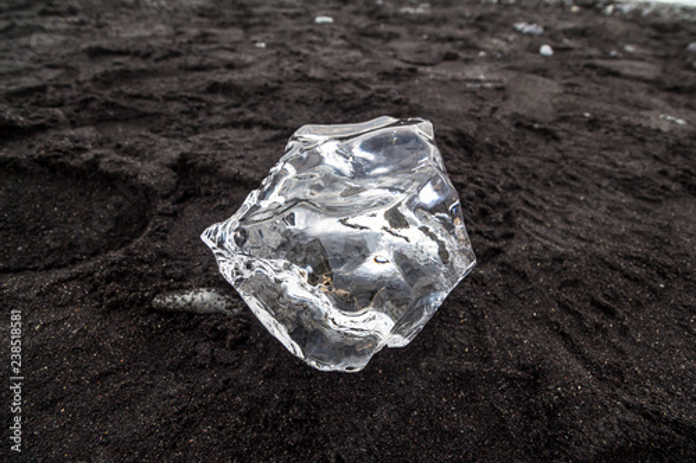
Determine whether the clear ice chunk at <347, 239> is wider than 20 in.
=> Nope.
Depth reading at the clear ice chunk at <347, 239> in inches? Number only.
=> 17.0
